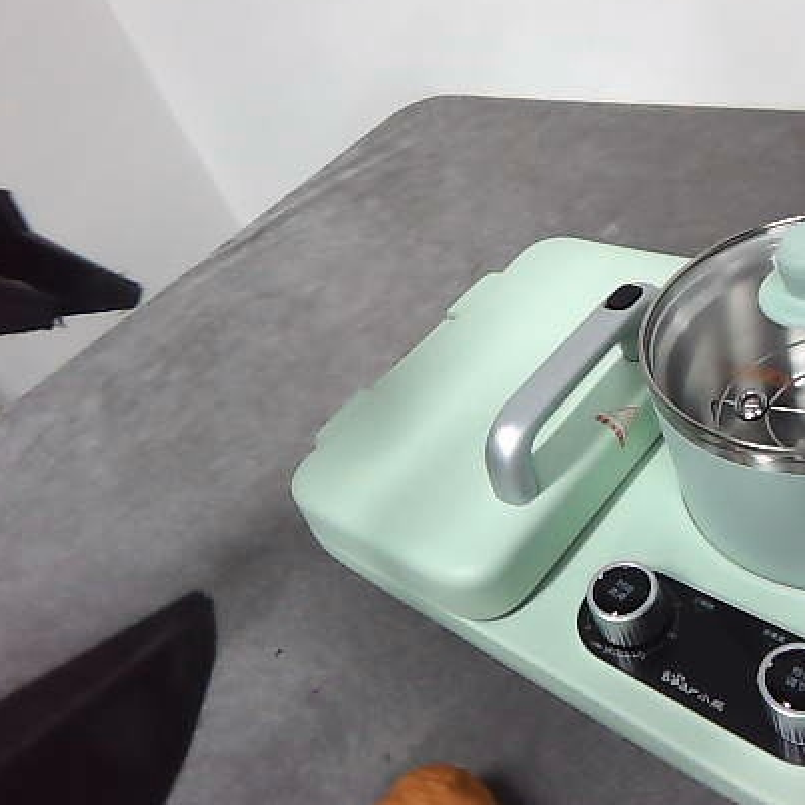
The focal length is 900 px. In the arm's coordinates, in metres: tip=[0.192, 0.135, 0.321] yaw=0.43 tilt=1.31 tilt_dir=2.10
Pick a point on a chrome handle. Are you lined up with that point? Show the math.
Chrome handle: pixel (611, 325)
Spot straight below the gripper: below the picture
Offset right in the picture ≈ -0.004 m
Offset up in the picture ≈ 0.306 m
Picture right, in the arm's axes = (cos(yaw), sin(yaw)) = (cos(0.43), sin(0.43)) = (0.909, 0.417)
Picture up, in the arm's axes = (-sin(yaw), cos(yaw)) = (-0.417, 0.909)
Move = offset right × picture right + offset up × picture up = -0.004 × (0.909, 0.417) + 0.306 × (-0.417, 0.909) = (-0.131, 0.276) m
New position = tip + move = (0.192, 0.135) + (-0.131, 0.276) = (0.061, 0.411) m
Length of the move = √((-0.131)² + 0.276²) = 0.306 m
Lined up (within 0.02 m)? 0.306 ≥ 0.02, so no
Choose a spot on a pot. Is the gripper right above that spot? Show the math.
Pot: pixel (779, 325)
Spot straight below the gripper: below the picture
Offset right in the picture ≈ 0.071 m
Offset up in the picture ≈ 0.260 m
Picture right, in the arm's axes = (cos(yaw), sin(yaw)) = (cos(0.43), sin(0.43)) = (0.909, 0.417)
Picture up, in the arm's axes = (-sin(yaw), cos(yaw)) = (-0.417, 0.909)
Move = offset right × picture right + offset up × picture up = 0.071 × (0.909, 0.417) + 0.260 × (-0.417, 0.909) = (-0.044, 0.266) m
New position = tip + move = (0.192, 0.135) + (-0.044, 0.266) = (0.148, 0.401) m
Length of the move = √((-0.044)² + 0.266²) = 0.270 m
Lined up (within 0.02 m)? 0.270 ≥ 0.02, so no
